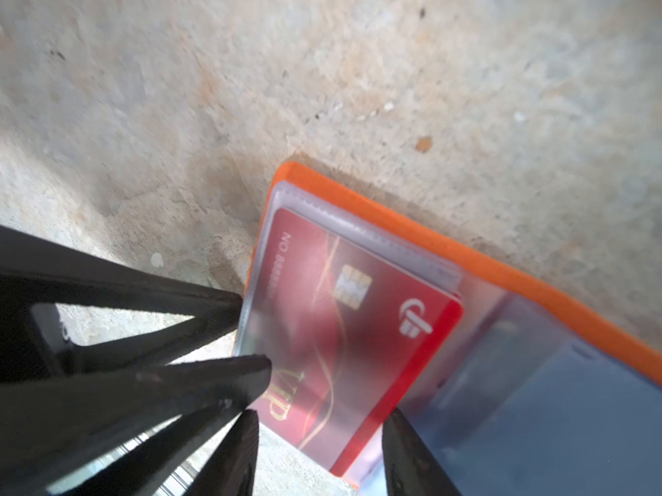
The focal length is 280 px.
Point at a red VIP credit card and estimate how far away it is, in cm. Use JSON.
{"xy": [350, 323], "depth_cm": 8.4}
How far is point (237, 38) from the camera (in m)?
0.08
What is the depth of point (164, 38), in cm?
9.0
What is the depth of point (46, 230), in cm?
16.5
